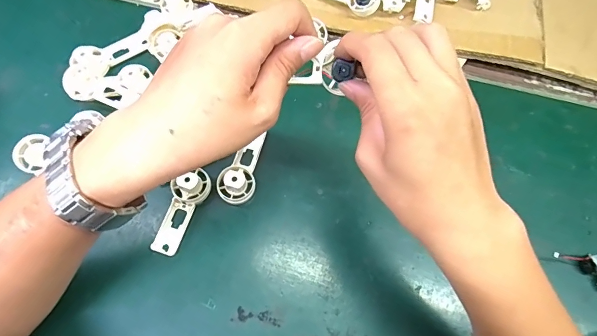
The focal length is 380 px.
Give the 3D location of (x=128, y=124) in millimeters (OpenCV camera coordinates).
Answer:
(-100, -26, 222)

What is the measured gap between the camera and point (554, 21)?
0.48 meters

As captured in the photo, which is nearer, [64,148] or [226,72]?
[226,72]

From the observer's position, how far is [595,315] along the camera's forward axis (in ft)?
1.27

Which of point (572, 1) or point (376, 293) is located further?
point (572, 1)

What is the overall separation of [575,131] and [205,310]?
0.47 meters

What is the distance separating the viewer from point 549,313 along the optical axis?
0.780 feet

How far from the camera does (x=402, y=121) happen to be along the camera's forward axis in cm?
21.2

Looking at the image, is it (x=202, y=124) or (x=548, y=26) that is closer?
(x=202, y=124)

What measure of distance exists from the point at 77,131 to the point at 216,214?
0.18 metres

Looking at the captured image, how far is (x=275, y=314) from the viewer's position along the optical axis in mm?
367

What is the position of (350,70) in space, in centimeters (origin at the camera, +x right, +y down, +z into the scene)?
(3.6, -6.9, 26.5)

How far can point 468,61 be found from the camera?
1.562ft

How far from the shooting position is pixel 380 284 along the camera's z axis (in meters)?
0.38

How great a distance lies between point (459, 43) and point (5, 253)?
494 millimetres

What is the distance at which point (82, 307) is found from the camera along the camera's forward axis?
35.5 cm

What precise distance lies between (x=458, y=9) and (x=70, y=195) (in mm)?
489

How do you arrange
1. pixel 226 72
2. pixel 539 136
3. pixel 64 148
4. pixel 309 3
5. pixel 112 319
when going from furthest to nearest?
1. pixel 309 3
2. pixel 539 136
3. pixel 112 319
4. pixel 64 148
5. pixel 226 72

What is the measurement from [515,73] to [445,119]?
0.34m

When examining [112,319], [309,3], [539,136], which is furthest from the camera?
[309,3]

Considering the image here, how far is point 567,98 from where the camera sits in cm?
47.7

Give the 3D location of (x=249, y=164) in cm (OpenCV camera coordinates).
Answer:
(-5.4, -0.4, 41.8)

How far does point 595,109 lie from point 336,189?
35.1 centimetres
